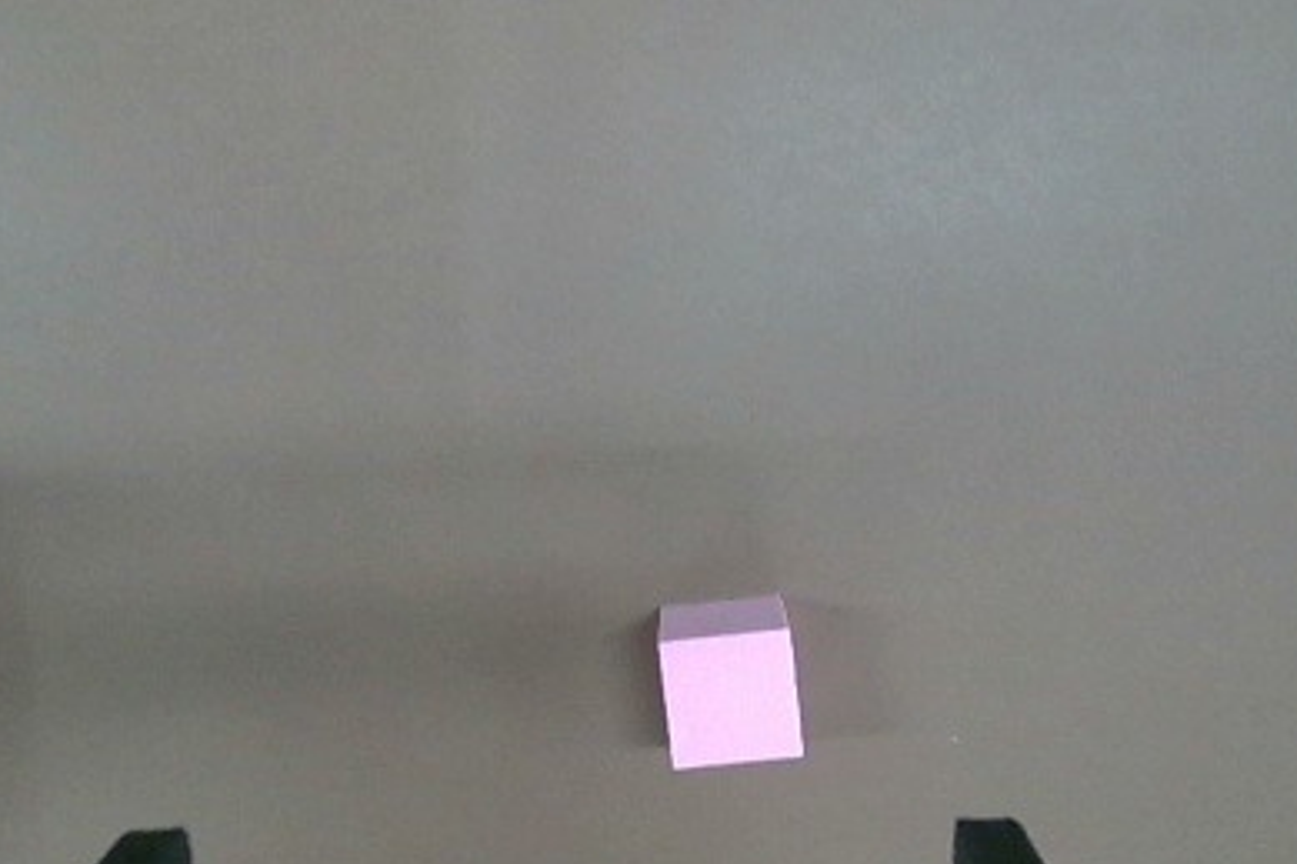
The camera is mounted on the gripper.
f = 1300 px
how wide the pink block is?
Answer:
Looks like 6.3 cm.
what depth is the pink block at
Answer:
That's 58.6 cm.
